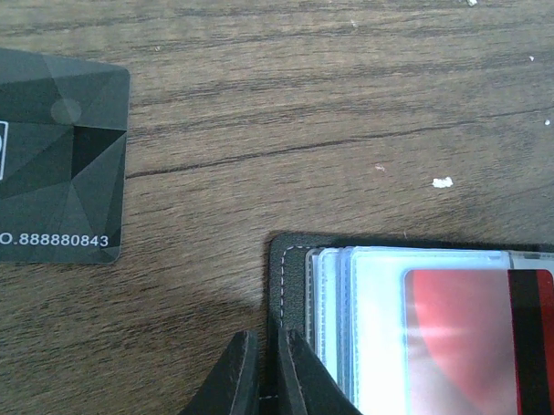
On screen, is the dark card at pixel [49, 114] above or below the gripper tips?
In the 2D image, the dark card at pixel [49, 114] is above the gripper tips.
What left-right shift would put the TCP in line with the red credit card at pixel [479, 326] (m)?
The lateral move that lines the hand up with the red credit card at pixel [479, 326] is 0.064 m right.
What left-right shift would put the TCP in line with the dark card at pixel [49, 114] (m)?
The lateral move that lines the hand up with the dark card at pixel [49, 114] is 0.056 m left.
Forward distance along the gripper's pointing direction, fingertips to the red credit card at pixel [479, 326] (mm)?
Looking down the gripper's axis, the fingertips are behind the red credit card at pixel [479, 326] by 12 mm.
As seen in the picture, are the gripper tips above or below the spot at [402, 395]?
The gripper tips appear above the spot at [402, 395] in the picture.
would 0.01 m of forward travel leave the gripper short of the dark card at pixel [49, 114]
yes
